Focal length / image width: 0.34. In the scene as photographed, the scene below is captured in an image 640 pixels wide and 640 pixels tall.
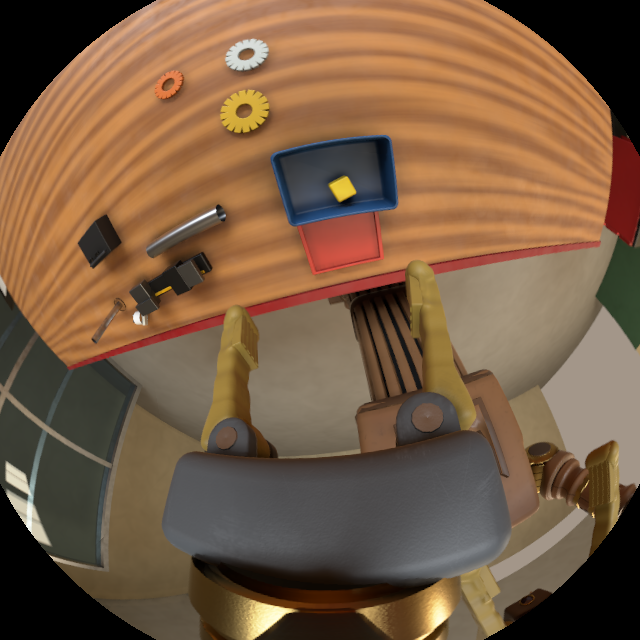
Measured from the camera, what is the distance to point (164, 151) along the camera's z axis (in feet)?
0.563

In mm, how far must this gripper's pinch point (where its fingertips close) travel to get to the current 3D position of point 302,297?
220

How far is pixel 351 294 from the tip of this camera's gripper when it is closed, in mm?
611

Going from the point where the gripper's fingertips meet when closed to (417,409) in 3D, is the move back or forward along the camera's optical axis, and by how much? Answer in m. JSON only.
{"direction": "back", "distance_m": 0.083}

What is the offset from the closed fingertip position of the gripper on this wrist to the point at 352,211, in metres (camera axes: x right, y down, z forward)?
(0.034, -0.112, 0.090)

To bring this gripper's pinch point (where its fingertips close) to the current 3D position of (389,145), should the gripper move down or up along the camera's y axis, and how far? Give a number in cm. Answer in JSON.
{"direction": "up", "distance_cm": 17.2}

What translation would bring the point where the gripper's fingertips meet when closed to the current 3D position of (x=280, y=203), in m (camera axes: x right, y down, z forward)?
(-0.055, -0.139, 0.115)

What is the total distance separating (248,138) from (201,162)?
6.9 cm

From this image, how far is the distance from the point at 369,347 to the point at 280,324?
3.481ft

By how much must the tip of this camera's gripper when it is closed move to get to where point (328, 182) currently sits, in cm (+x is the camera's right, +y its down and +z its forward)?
(0.7, -15.9, 9.7)

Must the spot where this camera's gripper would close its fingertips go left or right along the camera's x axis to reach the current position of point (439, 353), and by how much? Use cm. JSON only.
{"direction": "right", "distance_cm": 3.9}

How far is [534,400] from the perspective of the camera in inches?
134.52

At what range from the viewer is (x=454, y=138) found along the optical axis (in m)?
0.179

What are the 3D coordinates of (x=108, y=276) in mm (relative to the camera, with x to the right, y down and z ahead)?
(-428, -88, 282)

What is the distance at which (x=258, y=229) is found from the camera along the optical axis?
0.895 feet

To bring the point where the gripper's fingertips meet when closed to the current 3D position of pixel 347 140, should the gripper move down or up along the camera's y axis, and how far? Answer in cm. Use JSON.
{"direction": "up", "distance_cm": 17.1}

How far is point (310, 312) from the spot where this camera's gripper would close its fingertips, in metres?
1.329

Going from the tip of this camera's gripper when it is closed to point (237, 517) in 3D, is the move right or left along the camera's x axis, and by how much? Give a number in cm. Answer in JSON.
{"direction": "left", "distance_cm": 2.1}

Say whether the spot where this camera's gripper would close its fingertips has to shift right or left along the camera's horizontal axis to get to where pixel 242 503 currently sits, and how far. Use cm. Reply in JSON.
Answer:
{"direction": "left", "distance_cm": 2.1}

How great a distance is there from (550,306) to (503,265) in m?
1.463
